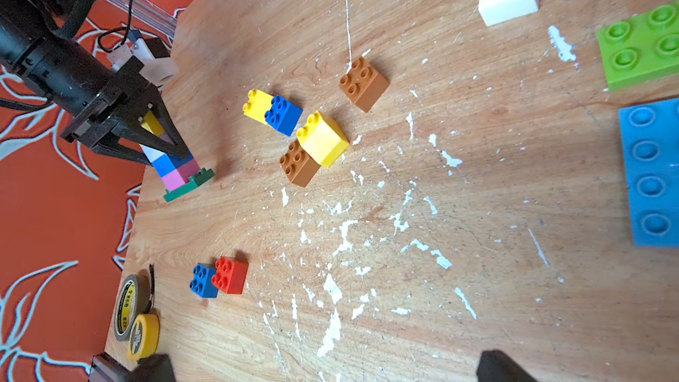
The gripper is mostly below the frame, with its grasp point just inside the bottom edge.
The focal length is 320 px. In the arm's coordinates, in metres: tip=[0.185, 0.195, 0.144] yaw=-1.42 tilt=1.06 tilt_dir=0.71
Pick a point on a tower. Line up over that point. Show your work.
Tower: at (174, 171)
Going straight down, the gripper lands at: (483, 346)
Error right in the picture ~ -0.295 m
Error up in the picture ~ 0.162 m
Picture right, in the arm's axes = (cos(yaw), sin(yaw)) = (cos(-1.42), sin(-1.42)) = (0.150, -0.989)
Picture up, in the arm's axes = (-sin(yaw), cos(yaw)) = (0.989, 0.150)
Move = error right * picture right + error up * picture up = -0.295 * (0.150, -0.989) + 0.162 * (0.989, 0.150) = (0.116, 0.316) m
New position = tip + move = (0.185, 0.195) + (0.116, 0.316) = (0.301, 0.511) m
Length of the move = sqrt(0.116**2 + 0.316**2) = 0.337 m
Lined up before moving (within 0.02 m)? 0.337 >= 0.02, so no
